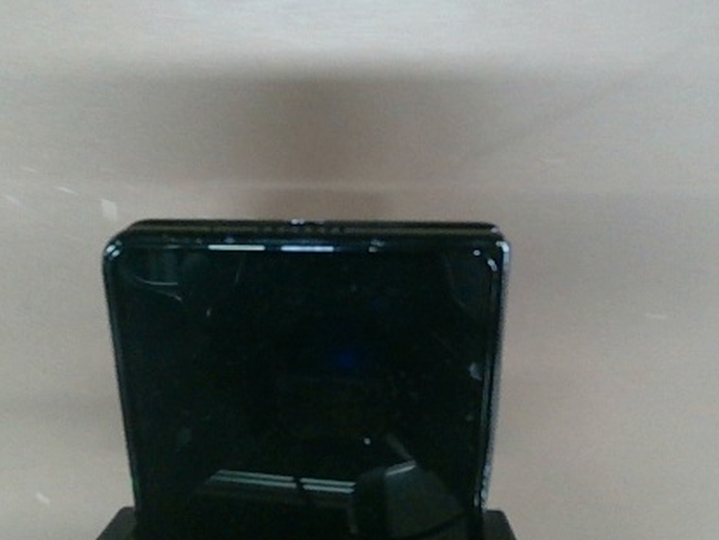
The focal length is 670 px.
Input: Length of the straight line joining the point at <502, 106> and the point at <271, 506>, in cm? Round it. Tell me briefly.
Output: Between the point at <502, 106> and the point at <271, 506>, the distance is 12 cm.
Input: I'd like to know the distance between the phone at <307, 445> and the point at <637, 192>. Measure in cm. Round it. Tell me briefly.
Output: The 3D distance between the phone at <307, 445> and the point at <637, 192> comes to 13 cm.
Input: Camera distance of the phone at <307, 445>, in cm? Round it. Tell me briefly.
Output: In this image, the depth of the phone at <307, 445> is roughly 13 cm.
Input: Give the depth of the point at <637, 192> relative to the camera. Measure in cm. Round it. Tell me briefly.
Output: The point at <637, 192> sits 20 cm from the camera.
